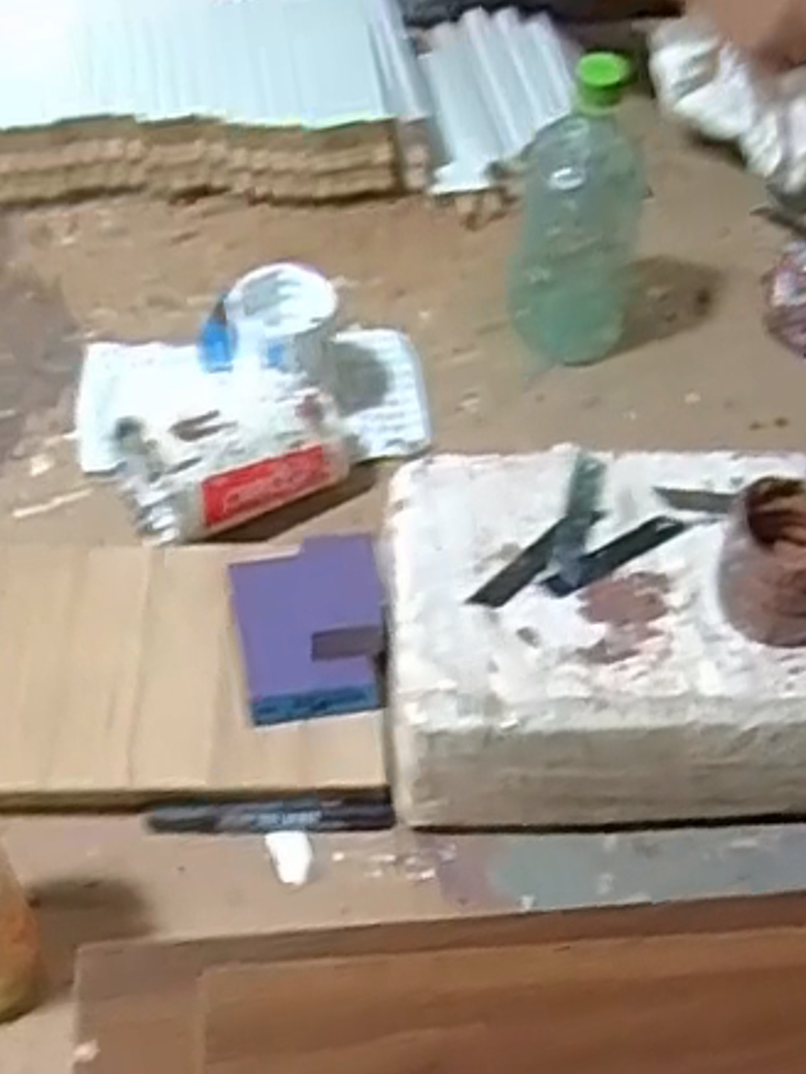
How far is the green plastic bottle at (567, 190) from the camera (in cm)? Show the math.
Edge pixels: (596, 52), (563, 366)
Actual size ≈ 20.9 cm
Apparent size = sqrt((596 - 563)^2 + (366 - 52)^2) = 316 px
Focal length ≈ 1380 px
Distance from the camera = focal length * actual size / apparent size = 1380 * 20.9 / 316 = 91.3 cm
